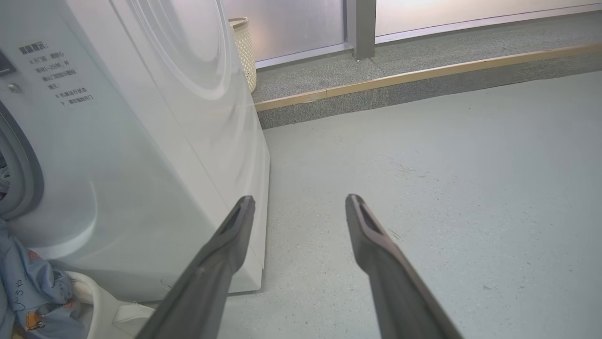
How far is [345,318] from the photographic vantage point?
1.284 ft

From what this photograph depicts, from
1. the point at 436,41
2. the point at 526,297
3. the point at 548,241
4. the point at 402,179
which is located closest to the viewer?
the point at 526,297

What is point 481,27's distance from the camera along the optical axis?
935 mm

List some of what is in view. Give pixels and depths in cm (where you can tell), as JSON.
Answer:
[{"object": "clothes", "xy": [27, 287]}, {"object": "washing machine", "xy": [118, 165], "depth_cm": 21.0}, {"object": "woven cream bin", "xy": [242, 47]}]

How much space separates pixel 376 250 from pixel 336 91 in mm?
788

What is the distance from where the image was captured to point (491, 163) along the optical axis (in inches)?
22.75

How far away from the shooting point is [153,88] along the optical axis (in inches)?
8.15

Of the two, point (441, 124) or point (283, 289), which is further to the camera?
point (441, 124)

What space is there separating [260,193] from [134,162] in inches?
13.68

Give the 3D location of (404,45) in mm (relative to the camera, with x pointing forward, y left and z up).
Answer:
(975, -443, 515)

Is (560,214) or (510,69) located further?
(510,69)

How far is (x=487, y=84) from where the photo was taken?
82.2 cm

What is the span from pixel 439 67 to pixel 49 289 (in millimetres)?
1083

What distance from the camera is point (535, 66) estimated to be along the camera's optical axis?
78.6 cm

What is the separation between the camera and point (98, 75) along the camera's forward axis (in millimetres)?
158

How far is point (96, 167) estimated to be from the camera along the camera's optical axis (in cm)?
21.0

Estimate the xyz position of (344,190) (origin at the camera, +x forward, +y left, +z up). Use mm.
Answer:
(599, -116, -61)

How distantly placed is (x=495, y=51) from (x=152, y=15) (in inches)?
41.77
